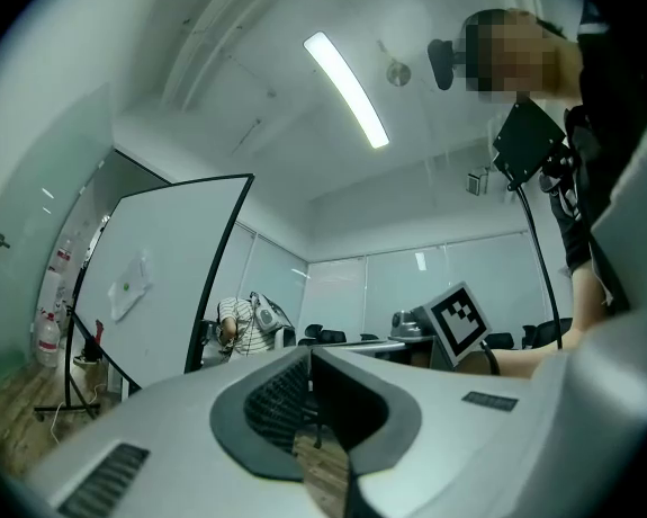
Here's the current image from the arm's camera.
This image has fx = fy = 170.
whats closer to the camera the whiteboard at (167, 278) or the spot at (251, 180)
The whiteboard at (167, 278)
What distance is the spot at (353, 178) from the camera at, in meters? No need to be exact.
2.8 metres
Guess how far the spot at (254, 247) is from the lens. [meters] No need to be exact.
2.3 metres
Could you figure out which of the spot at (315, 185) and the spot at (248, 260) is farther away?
The spot at (315, 185)
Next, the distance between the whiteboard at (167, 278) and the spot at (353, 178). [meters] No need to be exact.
3.0 metres
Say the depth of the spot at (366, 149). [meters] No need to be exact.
2.3 metres
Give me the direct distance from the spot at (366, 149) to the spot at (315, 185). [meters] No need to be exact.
1.2 metres
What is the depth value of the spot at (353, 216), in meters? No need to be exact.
2.9 metres
